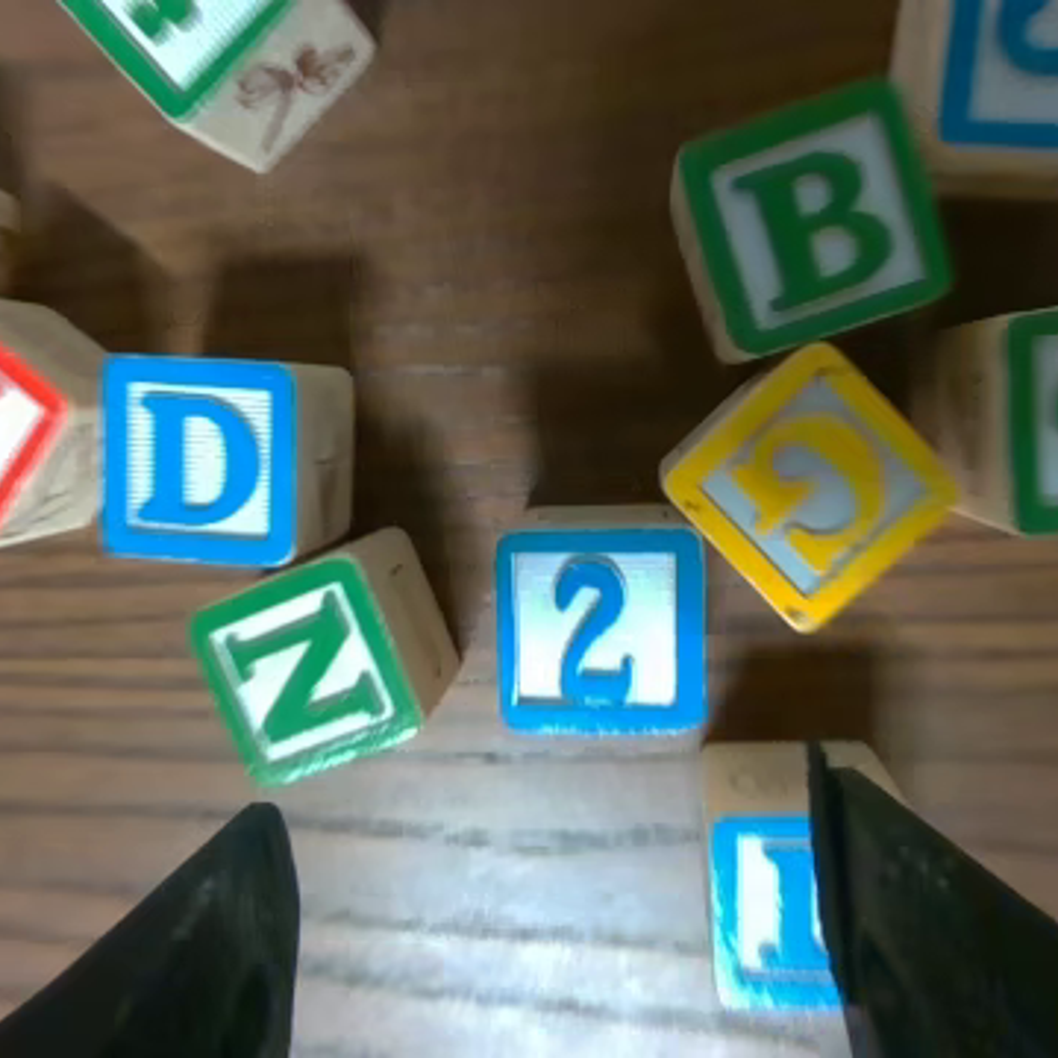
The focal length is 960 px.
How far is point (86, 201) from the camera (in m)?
0.169
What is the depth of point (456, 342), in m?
0.164
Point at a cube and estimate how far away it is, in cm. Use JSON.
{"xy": [324, 650], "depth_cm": 14.2}
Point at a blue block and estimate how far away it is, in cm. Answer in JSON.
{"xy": [1024, 77], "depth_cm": 12.1}
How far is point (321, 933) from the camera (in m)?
0.181
